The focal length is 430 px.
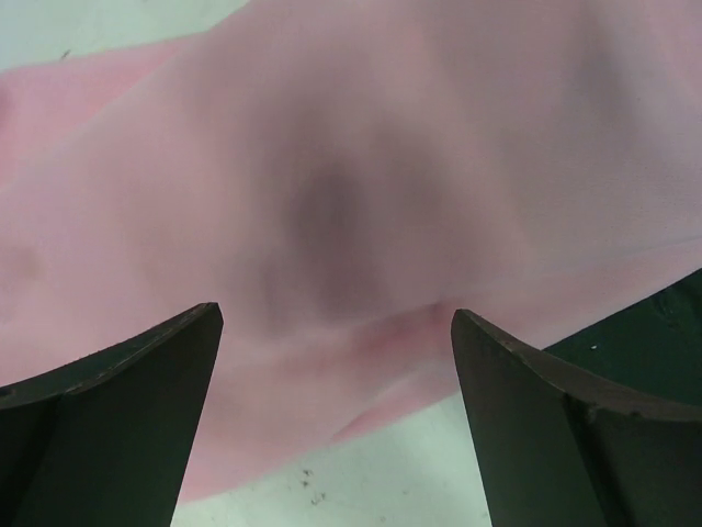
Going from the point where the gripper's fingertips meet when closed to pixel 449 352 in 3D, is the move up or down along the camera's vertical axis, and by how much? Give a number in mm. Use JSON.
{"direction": "down", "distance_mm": 21}

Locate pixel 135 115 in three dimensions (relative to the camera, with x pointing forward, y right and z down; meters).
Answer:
(0.195, -0.097, -0.070)

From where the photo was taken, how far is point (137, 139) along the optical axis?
198 millimetres

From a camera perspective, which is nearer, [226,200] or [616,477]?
[616,477]

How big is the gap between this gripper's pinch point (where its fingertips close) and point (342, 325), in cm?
5.3

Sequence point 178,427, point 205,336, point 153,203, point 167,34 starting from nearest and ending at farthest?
point 178,427 → point 205,336 → point 167,34 → point 153,203

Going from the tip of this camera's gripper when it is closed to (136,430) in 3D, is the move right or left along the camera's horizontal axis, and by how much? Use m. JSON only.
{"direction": "left", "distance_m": 0.042}

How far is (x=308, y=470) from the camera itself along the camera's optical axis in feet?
0.735

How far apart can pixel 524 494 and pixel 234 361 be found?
15.9 centimetres

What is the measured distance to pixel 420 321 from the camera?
19.4 centimetres

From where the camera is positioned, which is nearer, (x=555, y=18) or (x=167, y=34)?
(x=555, y=18)

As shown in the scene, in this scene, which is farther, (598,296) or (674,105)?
(598,296)

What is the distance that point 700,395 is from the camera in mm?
178

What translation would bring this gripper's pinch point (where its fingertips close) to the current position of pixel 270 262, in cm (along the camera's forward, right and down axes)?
(5.1, -3.1, -2.0)

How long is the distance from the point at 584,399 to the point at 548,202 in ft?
0.381

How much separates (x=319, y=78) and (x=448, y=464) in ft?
0.612

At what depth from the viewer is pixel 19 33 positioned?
0.196 m

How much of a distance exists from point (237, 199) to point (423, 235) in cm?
8.5

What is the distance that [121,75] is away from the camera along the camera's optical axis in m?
0.192

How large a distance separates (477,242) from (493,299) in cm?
2.6

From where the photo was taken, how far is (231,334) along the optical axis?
0.699 ft

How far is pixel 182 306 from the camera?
0.214 meters

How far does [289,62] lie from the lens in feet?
0.583

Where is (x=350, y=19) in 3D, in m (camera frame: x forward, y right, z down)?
(0.168, 0.001, -0.098)

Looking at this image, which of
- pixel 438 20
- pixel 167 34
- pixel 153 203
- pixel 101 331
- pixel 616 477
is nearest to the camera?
pixel 616 477

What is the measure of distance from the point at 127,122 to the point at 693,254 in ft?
0.805

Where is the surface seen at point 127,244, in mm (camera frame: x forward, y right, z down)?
(211, -109, -12)
